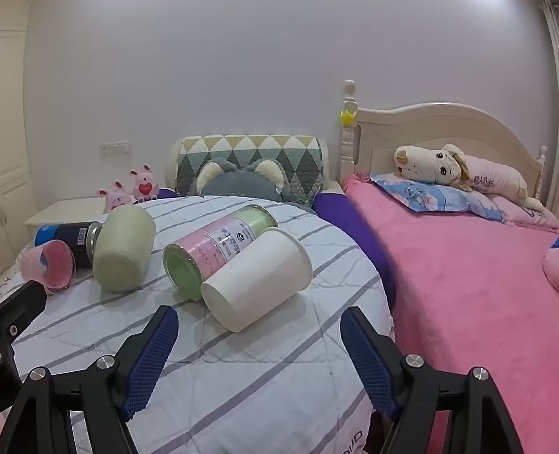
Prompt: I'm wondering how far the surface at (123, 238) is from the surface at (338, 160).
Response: approximately 117.5 centimetres

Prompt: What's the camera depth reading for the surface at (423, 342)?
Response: approximately 44.1 centimetres

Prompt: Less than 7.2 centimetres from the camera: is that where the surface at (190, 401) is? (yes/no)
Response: no

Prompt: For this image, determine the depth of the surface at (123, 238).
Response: approximately 25.4 centimetres

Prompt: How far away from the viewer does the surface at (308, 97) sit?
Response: approximately 113.8 centimetres

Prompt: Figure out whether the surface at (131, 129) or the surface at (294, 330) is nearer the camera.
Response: the surface at (294, 330)

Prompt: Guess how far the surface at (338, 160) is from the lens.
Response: approximately 127.1 centimetres

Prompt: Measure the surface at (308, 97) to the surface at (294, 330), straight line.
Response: approximately 117.5 centimetres

